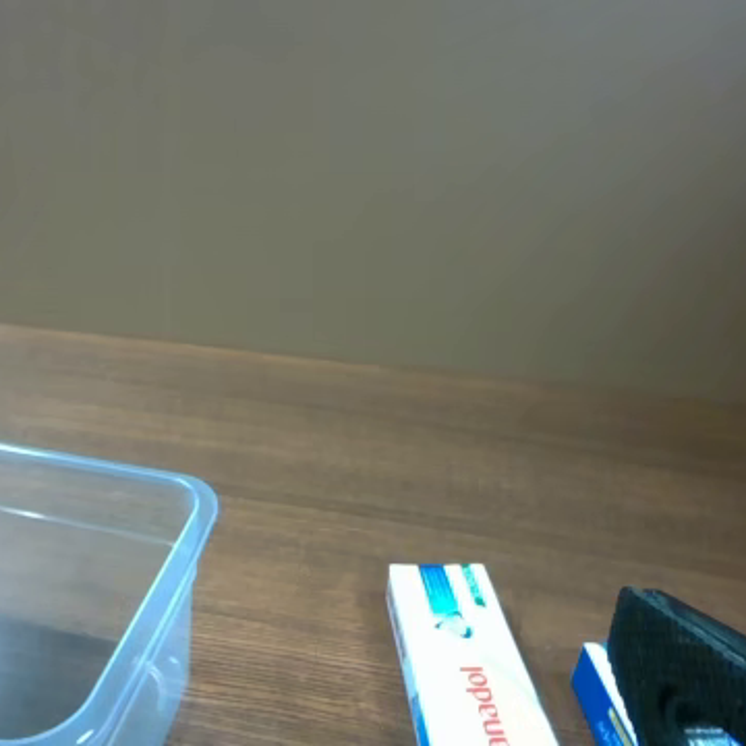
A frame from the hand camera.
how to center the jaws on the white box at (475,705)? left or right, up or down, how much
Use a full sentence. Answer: Lining the jaws up with the white box at (475,705) requires a translation of 70 millimeters to the right and 172 millimeters down.
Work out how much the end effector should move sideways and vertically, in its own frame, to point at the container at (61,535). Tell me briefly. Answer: Go 112 millimeters to the left and 123 millimeters down.
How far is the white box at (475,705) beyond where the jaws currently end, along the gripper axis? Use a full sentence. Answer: The remaining forward travel before the fingers are even with the white box at (475,705) is 124 millimeters.
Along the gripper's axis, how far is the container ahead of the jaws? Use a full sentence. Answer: The fingertips would draw level with the container after a forward move of 173 millimeters.
